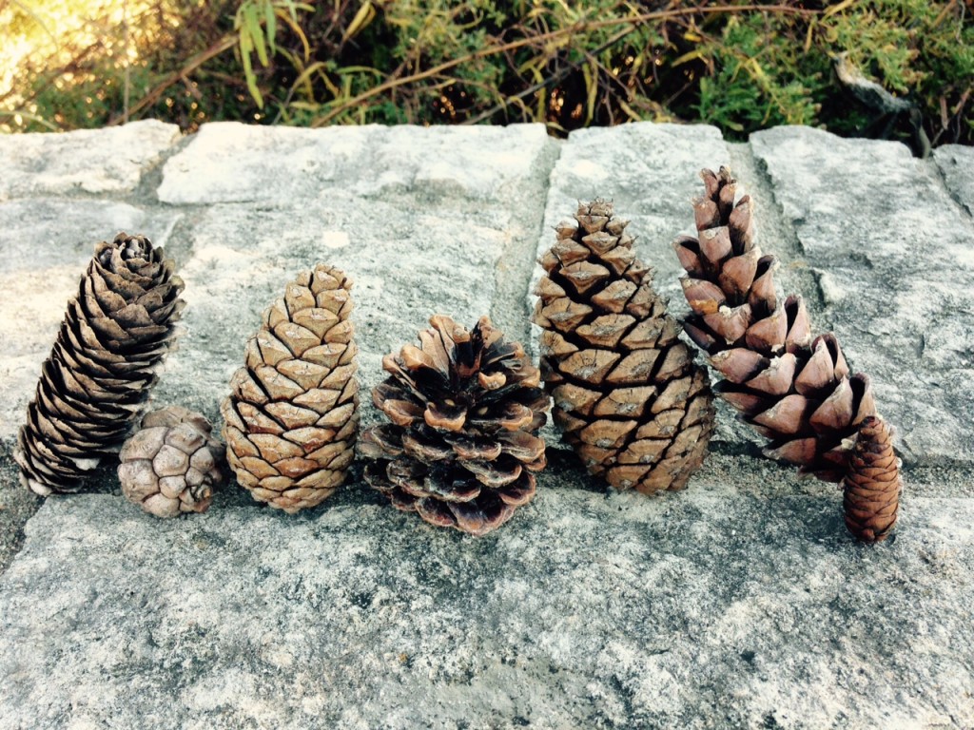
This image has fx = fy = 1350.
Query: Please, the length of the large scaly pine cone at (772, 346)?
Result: around 13 cm
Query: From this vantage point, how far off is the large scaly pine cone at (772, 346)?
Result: around 45 cm
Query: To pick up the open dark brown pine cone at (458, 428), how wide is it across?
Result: around 7 cm
